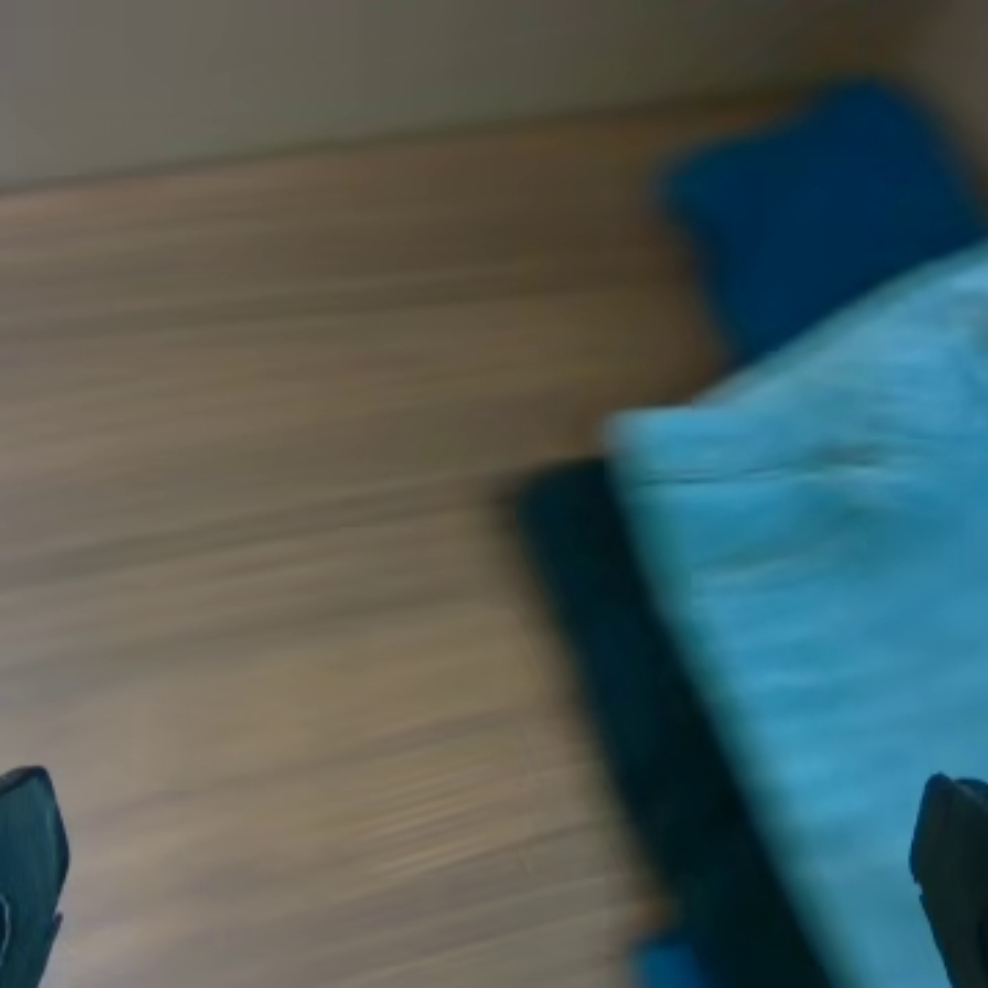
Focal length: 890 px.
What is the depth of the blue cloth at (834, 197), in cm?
45.0
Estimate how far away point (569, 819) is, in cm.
33.4
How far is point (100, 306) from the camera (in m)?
0.434
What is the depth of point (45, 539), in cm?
37.0
